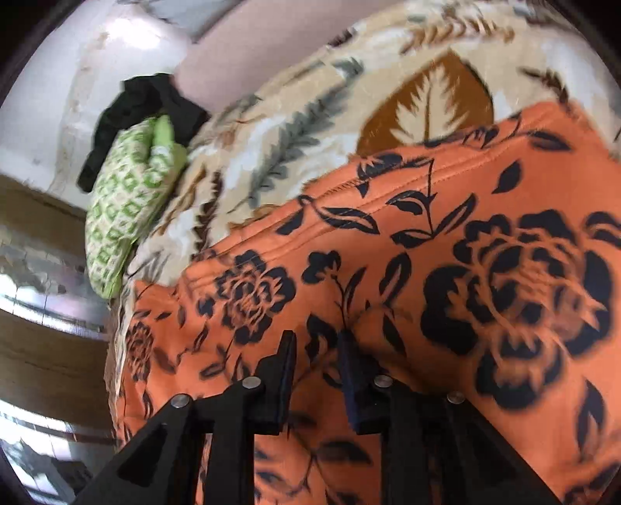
the spot at pixel x=386, y=165 camera range: 12.7 centimeters
spatial distance the spot at pixel x=386, y=165 to the spot at pixel x=180, y=136: 44.2 centimeters
distance to the spot at pixel x=210, y=117 minus distance to the spot at pixel x=332, y=184: 20.4 centimeters
the spot at pixel x=382, y=419 camera range: 6.4 centimeters
distance camera to the spot at pixel x=284, y=259: 15.5 centimeters
